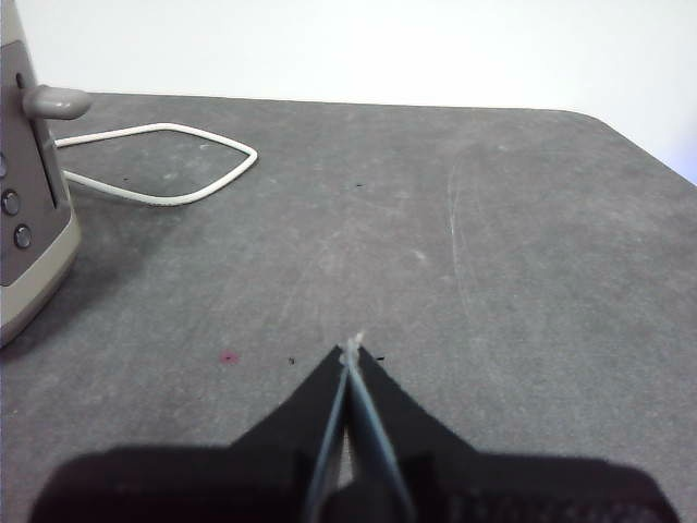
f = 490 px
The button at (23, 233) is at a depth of 27.0 centimetres.
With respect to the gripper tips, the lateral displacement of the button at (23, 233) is 18.2 centimetres to the left.
